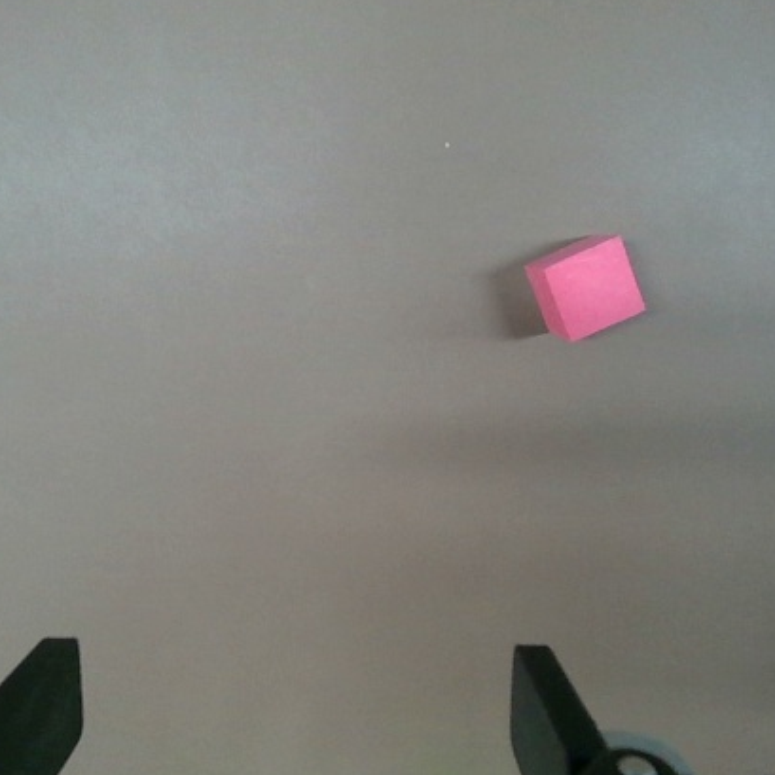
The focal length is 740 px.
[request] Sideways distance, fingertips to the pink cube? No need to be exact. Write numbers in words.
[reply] Nineteen centimetres right.
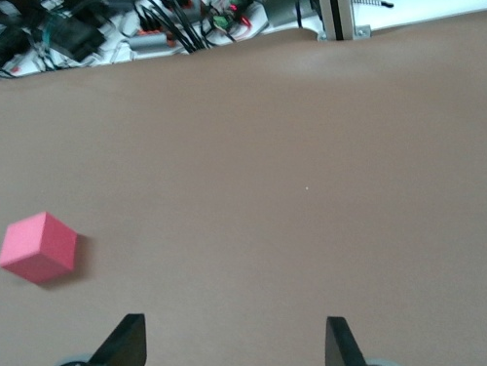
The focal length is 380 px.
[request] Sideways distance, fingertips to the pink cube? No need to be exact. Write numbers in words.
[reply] Twenty-five centimetres left.
